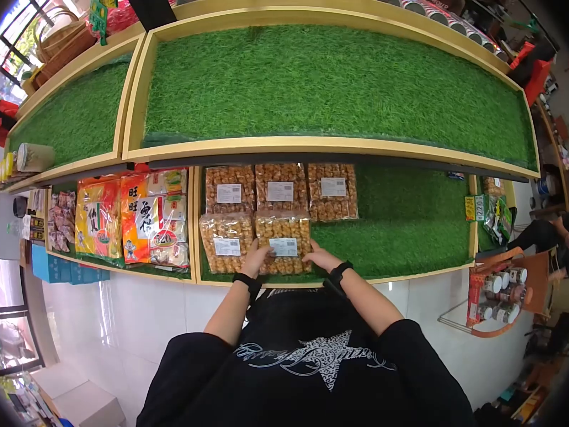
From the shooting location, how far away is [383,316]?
347mm

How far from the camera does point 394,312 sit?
0.35 m

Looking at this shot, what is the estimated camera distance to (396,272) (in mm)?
710

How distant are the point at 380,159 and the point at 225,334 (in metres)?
0.73

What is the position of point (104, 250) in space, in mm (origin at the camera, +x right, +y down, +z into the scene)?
(-787, 168, 704)

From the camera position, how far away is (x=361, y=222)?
75.0cm

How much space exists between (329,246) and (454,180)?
63.0 centimetres

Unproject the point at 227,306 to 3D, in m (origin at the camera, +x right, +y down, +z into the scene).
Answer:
(-0.113, 0.188, 0.403)

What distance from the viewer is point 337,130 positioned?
364 mm

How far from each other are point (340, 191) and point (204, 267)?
53.9cm

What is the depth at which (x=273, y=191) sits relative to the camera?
0.67m

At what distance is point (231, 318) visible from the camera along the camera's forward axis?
1.274 feet

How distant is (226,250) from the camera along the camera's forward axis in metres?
0.66

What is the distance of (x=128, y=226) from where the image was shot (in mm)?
685

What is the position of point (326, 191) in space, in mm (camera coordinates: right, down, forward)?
(134, -70, 682)

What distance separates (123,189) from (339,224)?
0.85m

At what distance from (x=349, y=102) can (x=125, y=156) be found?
1.438 ft
